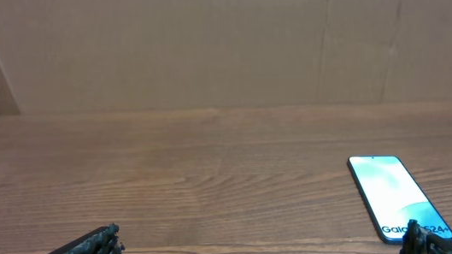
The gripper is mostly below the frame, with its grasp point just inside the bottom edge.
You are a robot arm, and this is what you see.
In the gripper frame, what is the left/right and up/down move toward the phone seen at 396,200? right 0.177m / down 0.138m
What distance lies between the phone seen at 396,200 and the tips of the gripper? 0.302m
